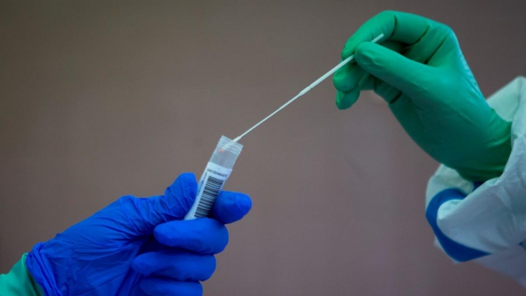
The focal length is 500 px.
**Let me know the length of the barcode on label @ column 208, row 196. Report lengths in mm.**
30 mm

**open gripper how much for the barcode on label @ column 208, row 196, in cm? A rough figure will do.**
1 cm

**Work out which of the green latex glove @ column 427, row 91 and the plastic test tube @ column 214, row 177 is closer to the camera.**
the plastic test tube

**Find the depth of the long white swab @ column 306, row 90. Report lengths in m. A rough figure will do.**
0.38 m

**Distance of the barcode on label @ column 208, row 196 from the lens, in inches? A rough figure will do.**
14 in

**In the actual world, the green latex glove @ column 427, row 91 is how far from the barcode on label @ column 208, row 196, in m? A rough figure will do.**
0.20 m

